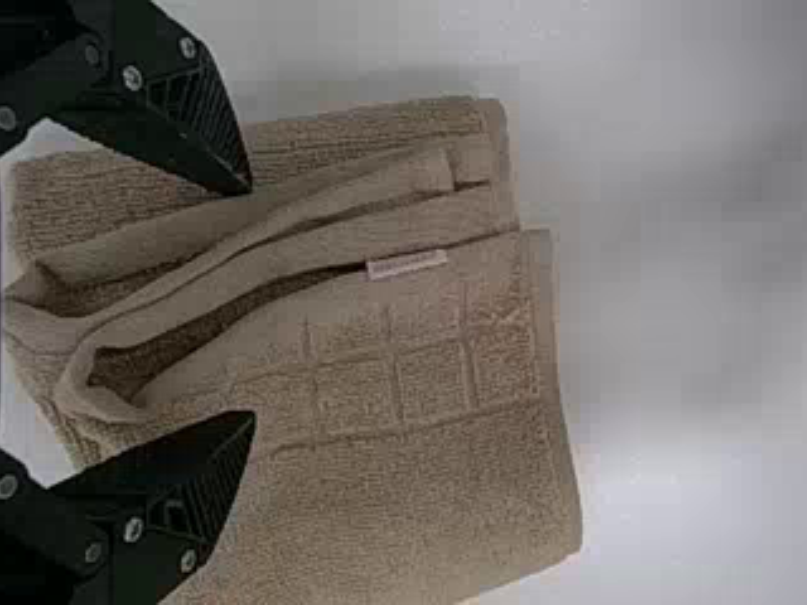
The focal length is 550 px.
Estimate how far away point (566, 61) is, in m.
0.229
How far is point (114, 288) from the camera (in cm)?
18.3
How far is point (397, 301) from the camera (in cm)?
20.5
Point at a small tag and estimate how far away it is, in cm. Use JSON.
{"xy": [409, 263], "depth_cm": 20.0}
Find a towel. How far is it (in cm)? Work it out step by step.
Pixel: (331, 301)
Opposite edges: (41, 407), (553, 334)
Apparent size = √((553 − 41)² + (407 − 334)²) = 517 px
Real size ≈ 18.1 cm
Distance = focal length × real size ÷ apparent size = 550 × 18.1 ÷ 517 = 19.3 cm
